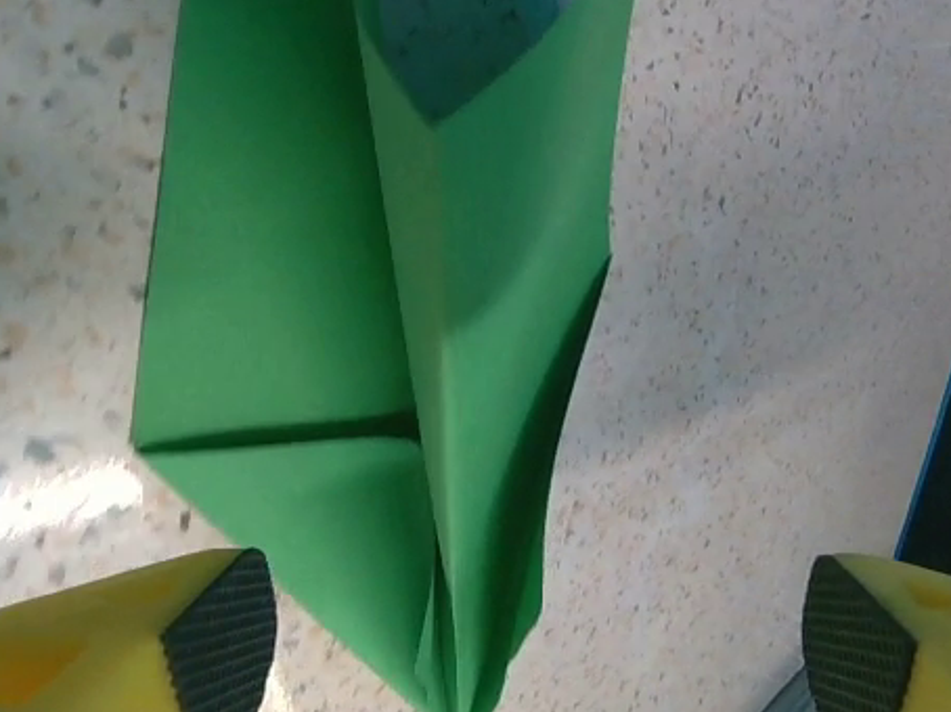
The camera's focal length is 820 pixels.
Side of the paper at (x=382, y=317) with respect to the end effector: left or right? left
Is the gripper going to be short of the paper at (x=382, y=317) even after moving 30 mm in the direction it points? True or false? True
